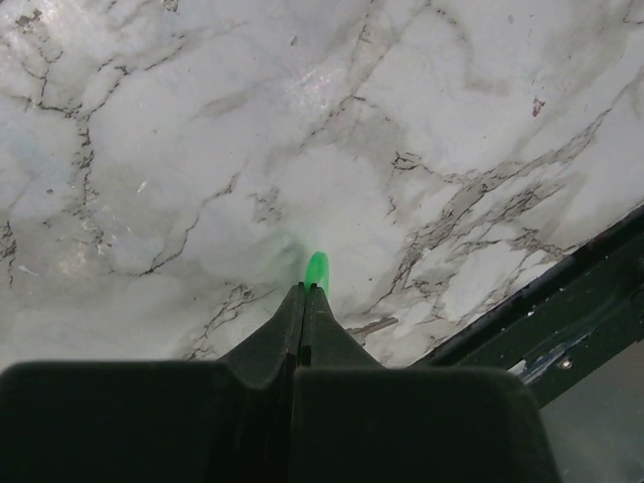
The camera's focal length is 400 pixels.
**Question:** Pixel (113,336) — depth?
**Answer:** about 16.0 centimeters

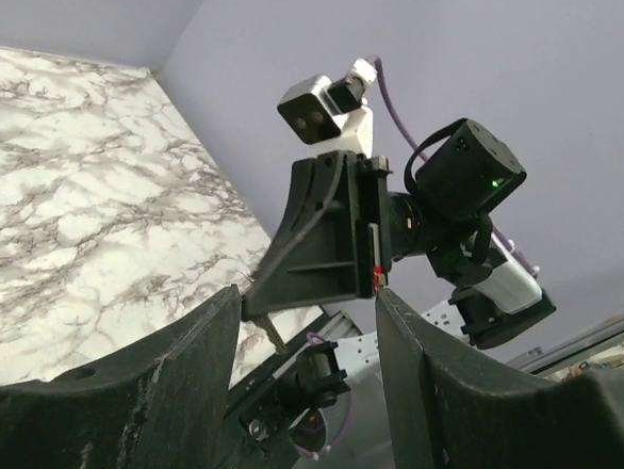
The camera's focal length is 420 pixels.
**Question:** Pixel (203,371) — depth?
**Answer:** about 10.3 centimeters

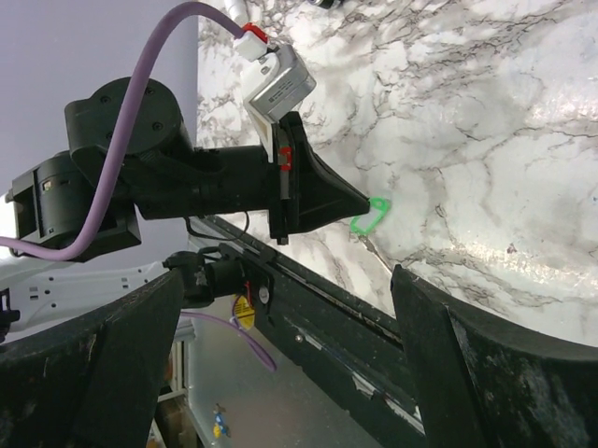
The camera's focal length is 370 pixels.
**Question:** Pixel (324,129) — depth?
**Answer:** about 45.2 centimeters

